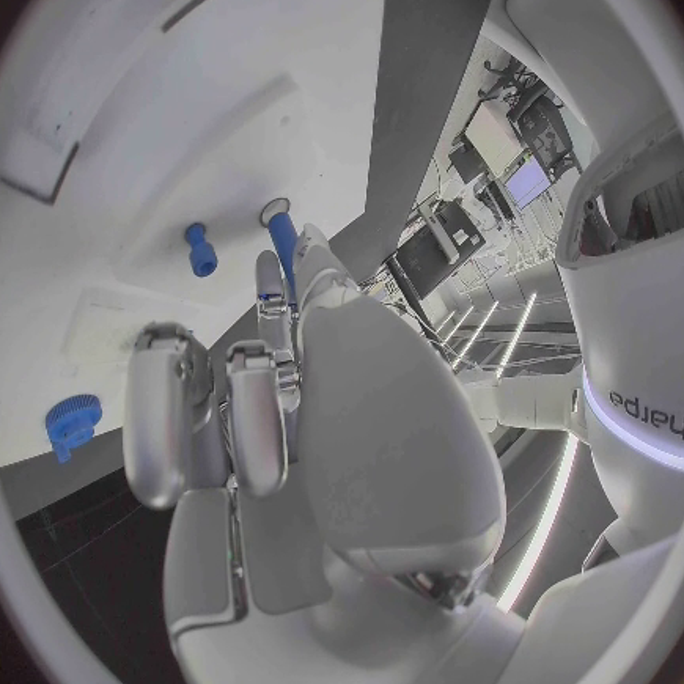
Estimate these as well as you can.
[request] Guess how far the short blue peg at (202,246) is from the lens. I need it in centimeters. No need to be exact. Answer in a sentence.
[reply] The depth is 9 centimetres.
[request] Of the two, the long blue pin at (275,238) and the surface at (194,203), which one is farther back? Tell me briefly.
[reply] Looks like the long blue pin at (275,238).
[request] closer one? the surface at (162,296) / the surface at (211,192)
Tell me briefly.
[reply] Looks like the surface at (211,192).
